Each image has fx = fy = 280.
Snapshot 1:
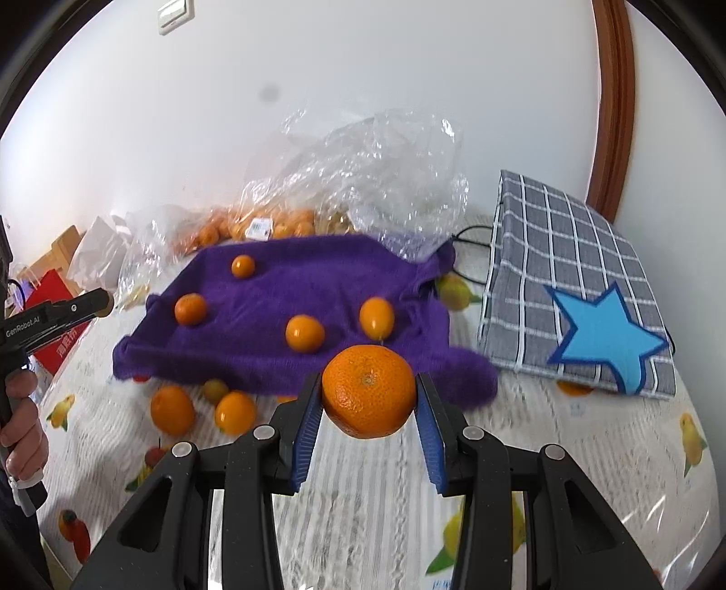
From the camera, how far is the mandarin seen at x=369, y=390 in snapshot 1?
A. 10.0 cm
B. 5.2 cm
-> A. 10.0 cm
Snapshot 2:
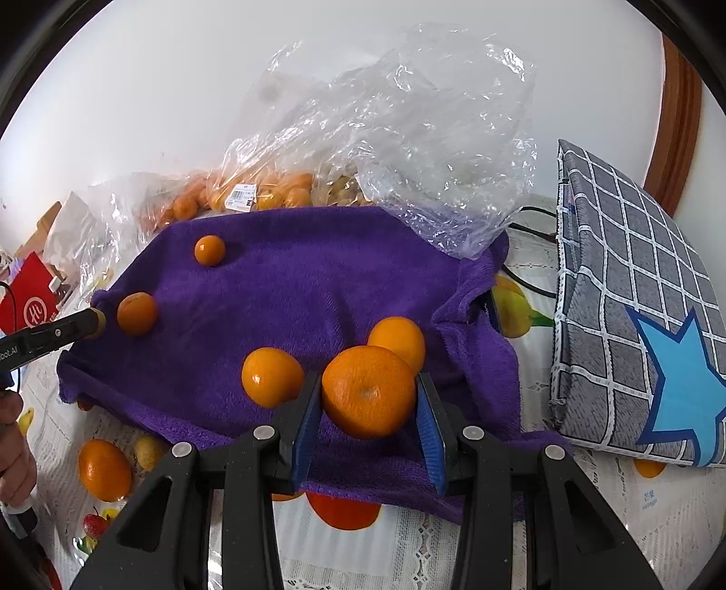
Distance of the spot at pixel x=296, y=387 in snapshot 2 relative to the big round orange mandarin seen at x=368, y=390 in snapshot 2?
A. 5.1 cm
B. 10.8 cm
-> A. 5.1 cm
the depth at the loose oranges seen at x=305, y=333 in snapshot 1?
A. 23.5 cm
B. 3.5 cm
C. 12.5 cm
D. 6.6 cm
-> A. 23.5 cm
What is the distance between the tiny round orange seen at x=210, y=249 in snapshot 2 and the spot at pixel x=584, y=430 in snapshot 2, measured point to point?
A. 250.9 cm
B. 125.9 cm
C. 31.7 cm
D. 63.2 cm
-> C. 31.7 cm
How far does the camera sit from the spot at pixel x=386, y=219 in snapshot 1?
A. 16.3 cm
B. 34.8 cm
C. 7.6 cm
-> B. 34.8 cm
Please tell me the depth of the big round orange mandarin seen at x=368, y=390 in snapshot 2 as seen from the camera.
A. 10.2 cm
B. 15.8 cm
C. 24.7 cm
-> A. 10.2 cm
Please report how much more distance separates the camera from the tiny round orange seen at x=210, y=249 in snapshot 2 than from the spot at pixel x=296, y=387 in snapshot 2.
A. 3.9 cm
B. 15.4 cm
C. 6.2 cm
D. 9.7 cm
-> D. 9.7 cm
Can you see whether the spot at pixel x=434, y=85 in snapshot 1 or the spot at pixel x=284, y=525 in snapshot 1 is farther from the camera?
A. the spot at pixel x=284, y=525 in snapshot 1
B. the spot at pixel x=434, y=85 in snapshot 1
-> B. the spot at pixel x=434, y=85 in snapshot 1
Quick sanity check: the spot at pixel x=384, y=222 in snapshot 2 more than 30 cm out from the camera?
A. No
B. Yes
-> A. No
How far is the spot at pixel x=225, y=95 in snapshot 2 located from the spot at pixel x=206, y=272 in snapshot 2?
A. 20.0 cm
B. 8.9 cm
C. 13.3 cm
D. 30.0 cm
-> D. 30.0 cm
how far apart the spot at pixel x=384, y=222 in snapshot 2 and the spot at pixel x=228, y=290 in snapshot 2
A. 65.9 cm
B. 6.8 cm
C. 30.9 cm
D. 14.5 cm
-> D. 14.5 cm
